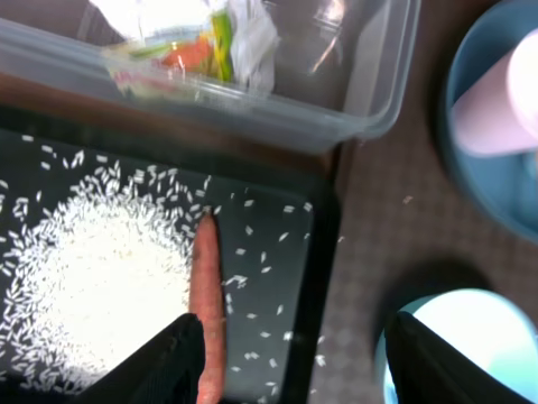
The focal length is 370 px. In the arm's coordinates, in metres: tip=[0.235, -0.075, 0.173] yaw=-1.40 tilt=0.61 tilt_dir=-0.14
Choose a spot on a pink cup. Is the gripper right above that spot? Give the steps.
Pink cup: at (537, 102)
Spot straight below the gripper: (239, 276)
Offset right in the image: about 0.208 m
Offset up in the image: about 0.128 m
Image right, in the arm's axes = (cos(yaw), sin(yaw)) = (cos(-1.40), sin(-1.40)) = (0.170, -0.985)
Image up, in the arm's axes = (-sin(yaw), cos(yaw)) = (0.985, 0.170)
Move = offset right * image right + offset up * image up = 0.208 * (0.170, -0.985) + 0.128 * (0.985, 0.170) = (0.161, -0.183) m
Goal = tip + move = (0.235, -0.075) + (0.161, -0.183) = (0.396, -0.258) m
Distance to move = sqrt(0.161^2 + (-0.183)^2) = 0.244 m
Lined up (within 0.02 m)? 0.244 >= 0.02, so no
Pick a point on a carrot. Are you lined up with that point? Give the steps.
Carrot: at (205, 286)
Spot straight below the gripper: (239, 276)
Offset right in the image: about -0.023 m
Offset up in the image: about -0.005 m
Image right, in the arm's axes = (cos(yaw), sin(yaw)) = (cos(-1.40), sin(-1.40)) = (0.170, -0.985)
Image up, in the arm's axes = (-sin(yaw), cos(yaw)) = (0.985, 0.170)
Move = offset right * image right + offset up * image up = -0.023 * (0.170, -0.985) + (-0.005) * (0.985, 0.170) = (-0.009, 0.022) m
Goal = tip + move = (0.235, -0.075) + (-0.009, 0.022) = (0.226, -0.053) m
Distance to move = sqrt((-0.009)^2 + 0.022^2) = 0.024 m
Lined up (within 0.02 m)? 0.024 >= 0.02, so no
